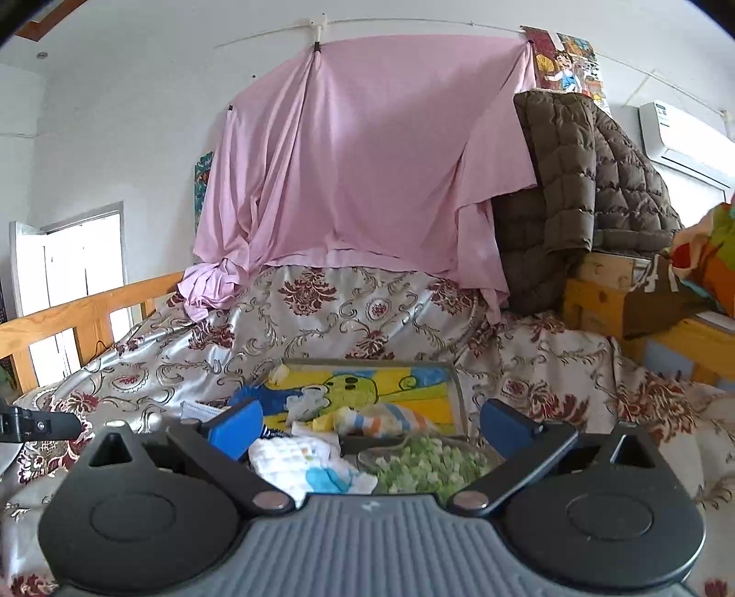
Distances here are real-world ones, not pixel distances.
The point at (594,139) is how far from the point at (163,87)? 185.2 cm
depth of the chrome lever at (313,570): The camera can't see the chrome lever from here.
Where in the image do you see a white cloth, and how far from the camera (in centimeters)? (294,459), 31.5 cm
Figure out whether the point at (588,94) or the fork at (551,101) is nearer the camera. I'd need a view that shows the fork, and this one doesn't.
